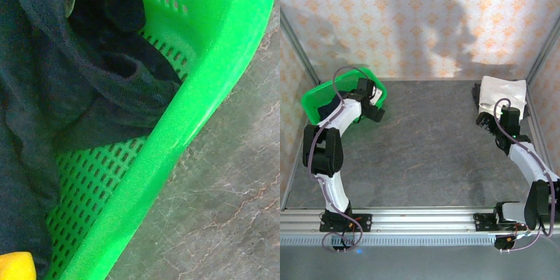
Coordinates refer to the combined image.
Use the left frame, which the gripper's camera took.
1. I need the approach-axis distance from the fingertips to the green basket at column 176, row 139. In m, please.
0.021 m
